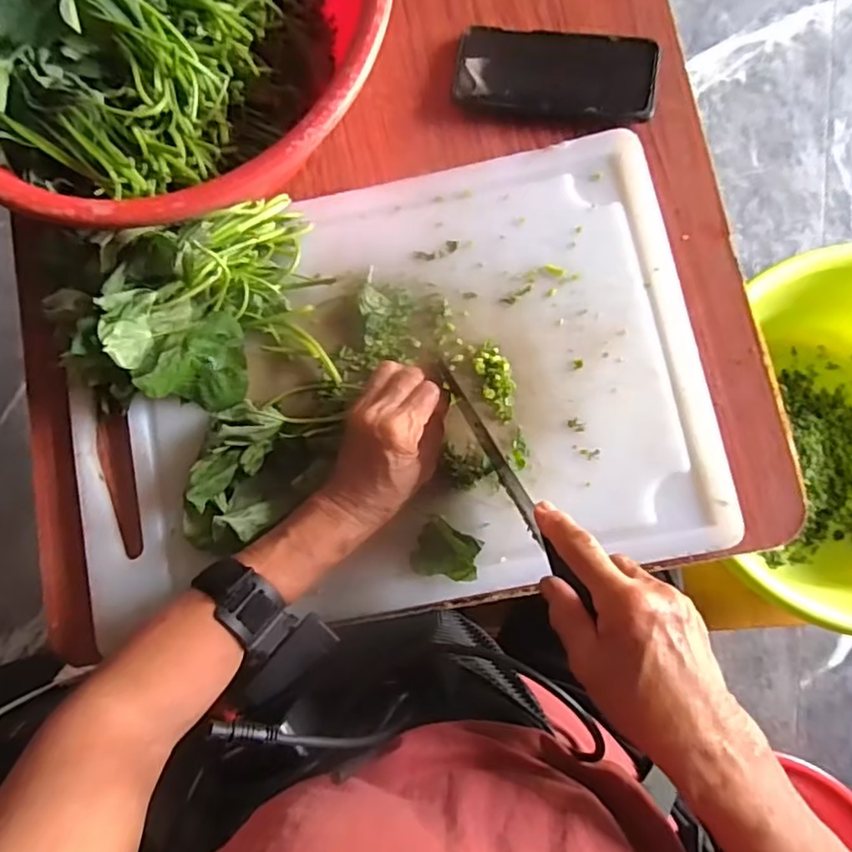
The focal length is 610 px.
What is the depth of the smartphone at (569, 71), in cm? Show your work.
Opposite edges: (453, 71), (656, 86)
Physical span across the view ~ 16.8 cm
Apparent span = sqrt((656 - 453)**2 + (86 - 71)**2) = 204 px
Depth = focal length * physical span / apparent span = 610 * 16.8 / 204 = 50.2 cm
